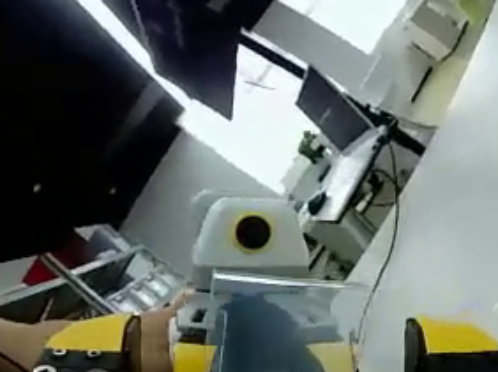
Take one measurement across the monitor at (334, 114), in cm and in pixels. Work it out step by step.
Physical size: about 21.8 cm
Edge pixels: (304, 79), (355, 138)
Size in pixels = sqrt((355 - 304)^2 + (138 - 79)^2) = 78 px
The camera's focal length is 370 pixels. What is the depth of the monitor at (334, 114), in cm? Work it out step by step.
Depth = focal length * physical size / size in pixels = 370 * 21.8 / 78 = 103.4 cm
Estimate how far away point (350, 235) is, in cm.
227.4
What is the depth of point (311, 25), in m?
4.650
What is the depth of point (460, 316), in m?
0.344
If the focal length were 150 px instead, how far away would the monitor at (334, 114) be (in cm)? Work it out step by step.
Depth = focal length * physical size / size in pixels = 150 * 21.8 / 78 = 41.9 cm
